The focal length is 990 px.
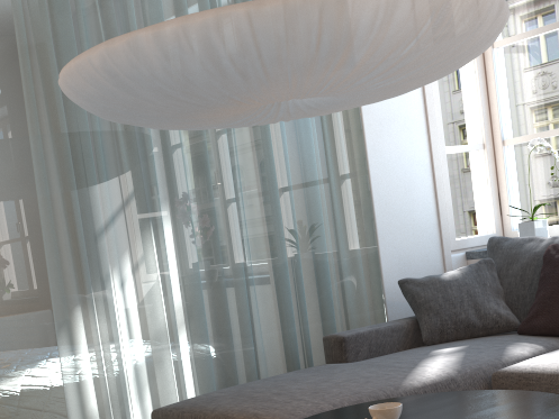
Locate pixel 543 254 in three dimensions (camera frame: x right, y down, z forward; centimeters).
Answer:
(123, 21, 470)

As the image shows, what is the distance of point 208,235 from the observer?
4.55 metres

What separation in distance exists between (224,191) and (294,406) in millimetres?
1387

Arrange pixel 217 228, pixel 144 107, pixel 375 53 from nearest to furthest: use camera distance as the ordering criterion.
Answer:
pixel 375 53, pixel 144 107, pixel 217 228

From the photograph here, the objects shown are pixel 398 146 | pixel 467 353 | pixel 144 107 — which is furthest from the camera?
pixel 398 146

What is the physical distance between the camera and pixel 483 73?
573 centimetres

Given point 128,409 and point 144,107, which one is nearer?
point 144,107

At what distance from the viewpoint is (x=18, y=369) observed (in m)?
3.93

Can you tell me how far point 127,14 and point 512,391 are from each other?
2.41 metres

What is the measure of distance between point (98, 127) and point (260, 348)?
126cm

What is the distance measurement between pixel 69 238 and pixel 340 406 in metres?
1.40

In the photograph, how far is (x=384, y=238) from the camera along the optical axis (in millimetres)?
5185

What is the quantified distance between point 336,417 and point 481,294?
1.95 m

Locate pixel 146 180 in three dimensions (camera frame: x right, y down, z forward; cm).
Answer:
(-58, -13, 439)

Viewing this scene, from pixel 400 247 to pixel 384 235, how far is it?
0.13 meters

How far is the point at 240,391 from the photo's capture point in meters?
3.99

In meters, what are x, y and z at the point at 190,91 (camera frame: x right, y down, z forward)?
(-0.26, -0.34, 2.96)

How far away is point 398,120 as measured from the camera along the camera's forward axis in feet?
17.5

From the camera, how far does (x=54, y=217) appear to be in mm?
4104

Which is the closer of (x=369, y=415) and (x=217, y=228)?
(x=369, y=415)

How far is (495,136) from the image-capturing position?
18.8ft

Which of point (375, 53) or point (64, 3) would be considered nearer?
point (375, 53)

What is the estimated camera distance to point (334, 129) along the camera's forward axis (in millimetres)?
5056
